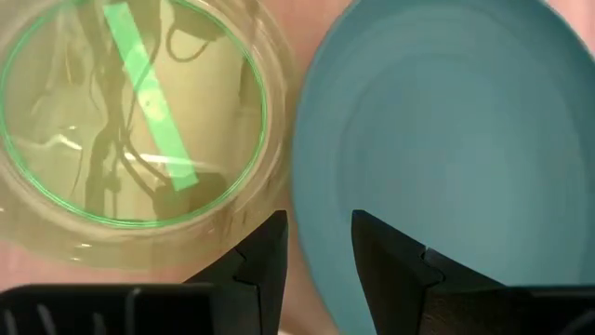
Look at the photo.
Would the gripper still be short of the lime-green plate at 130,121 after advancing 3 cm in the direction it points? Yep
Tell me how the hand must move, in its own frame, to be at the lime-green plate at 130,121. The gripper should go 9.0 cm left, 2.7 cm up and 4.6 cm forward.
